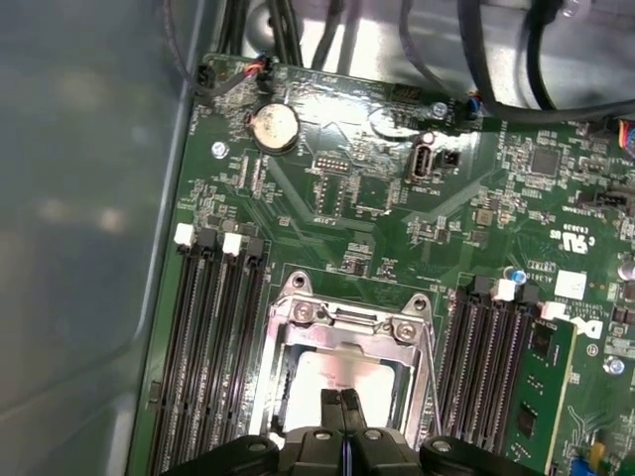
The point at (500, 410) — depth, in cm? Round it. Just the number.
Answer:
18
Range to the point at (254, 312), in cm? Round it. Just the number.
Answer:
18
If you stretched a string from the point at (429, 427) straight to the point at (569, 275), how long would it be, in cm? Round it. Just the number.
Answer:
9
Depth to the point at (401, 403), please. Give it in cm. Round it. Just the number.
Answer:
18
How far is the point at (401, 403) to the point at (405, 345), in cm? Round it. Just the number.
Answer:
3
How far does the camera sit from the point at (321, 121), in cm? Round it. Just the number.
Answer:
18
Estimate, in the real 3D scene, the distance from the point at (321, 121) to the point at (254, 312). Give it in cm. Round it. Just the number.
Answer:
9
